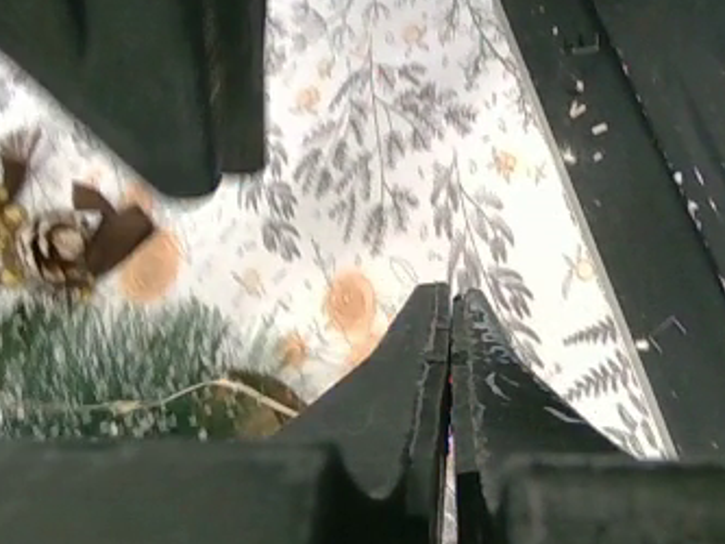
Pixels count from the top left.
**If you stretched a string from the surface at 109,227 straight to the surface at 704,59, how long would it be?
A) 3.4 in
B) 5.3 in
C) 13.0 in
D) 8.3 in**
C

**Find the distance between the surface at 501,155 and the camera.
A) 14.8 in
B) 26.9 in
C) 8.1 in**
A

**farther from camera: the surface at 438,120 or the surface at 541,442?
A) the surface at 438,120
B) the surface at 541,442**
A

